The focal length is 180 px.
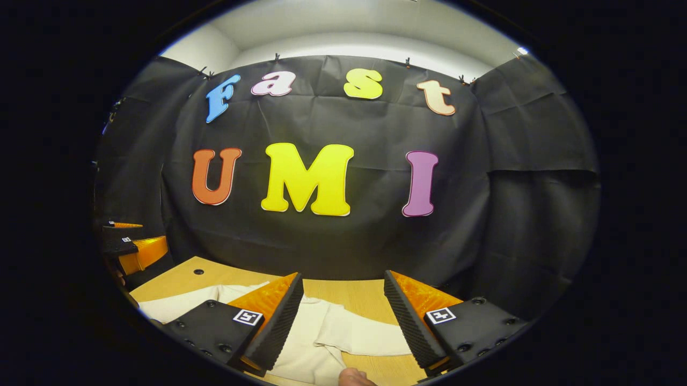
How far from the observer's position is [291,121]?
0.648m

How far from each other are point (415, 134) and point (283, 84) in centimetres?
70.4

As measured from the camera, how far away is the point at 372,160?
2.238 ft

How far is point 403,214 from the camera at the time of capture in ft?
2.301

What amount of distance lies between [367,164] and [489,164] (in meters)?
0.681

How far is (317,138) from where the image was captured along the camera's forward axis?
66.4cm

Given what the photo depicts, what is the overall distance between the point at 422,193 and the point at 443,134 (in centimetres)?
35.0

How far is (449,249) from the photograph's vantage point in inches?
27.94

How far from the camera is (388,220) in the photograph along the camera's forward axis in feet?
2.288

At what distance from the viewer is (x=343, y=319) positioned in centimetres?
41.1

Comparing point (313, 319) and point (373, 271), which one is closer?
point (313, 319)

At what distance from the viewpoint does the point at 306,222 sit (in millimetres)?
672

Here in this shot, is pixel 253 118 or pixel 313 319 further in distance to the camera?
pixel 253 118

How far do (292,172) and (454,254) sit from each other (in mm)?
893

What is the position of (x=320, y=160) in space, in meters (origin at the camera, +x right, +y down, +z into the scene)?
(-0.098, -0.170, 0.665)

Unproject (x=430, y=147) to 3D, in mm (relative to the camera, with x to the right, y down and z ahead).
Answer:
(393, -262, 686)

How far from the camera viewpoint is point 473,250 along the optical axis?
68.1 centimetres

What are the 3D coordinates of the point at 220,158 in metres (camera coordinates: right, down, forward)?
(-0.578, -0.207, 0.626)

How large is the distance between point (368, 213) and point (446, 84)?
38.61 inches

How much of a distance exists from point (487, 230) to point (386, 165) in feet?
2.152
